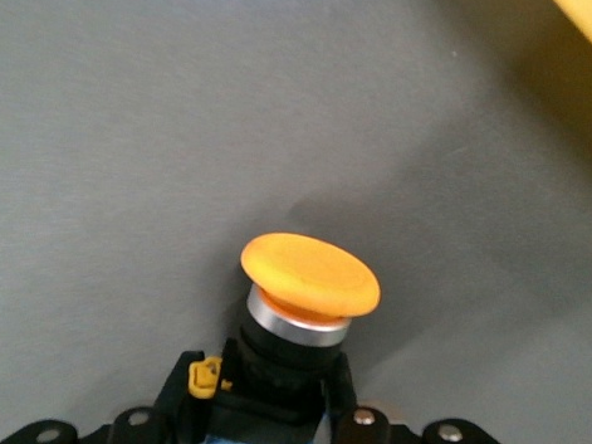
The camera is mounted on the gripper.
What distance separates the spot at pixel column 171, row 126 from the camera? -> The z-distance from the camera to the spot at pixel column 171, row 126 is 15.4 centimeters.
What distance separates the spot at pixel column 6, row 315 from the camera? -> The z-distance from the camera to the spot at pixel column 6, row 315 is 16.7 centimeters.
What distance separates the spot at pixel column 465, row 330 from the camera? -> The z-distance from the camera to the spot at pixel column 465, row 330 is 17.8 centimeters.
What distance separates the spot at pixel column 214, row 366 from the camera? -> The z-distance from the camera to the spot at pixel column 214, row 366 is 14.7 centimeters.
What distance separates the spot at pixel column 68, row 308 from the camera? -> The z-distance from the camera to the spot at pixel column 68, row 308 is 16.8 centimeters.
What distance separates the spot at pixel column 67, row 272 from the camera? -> The z-distance from the camera to the spot at pixel column 67, row 272 is 16.4 centimeters.
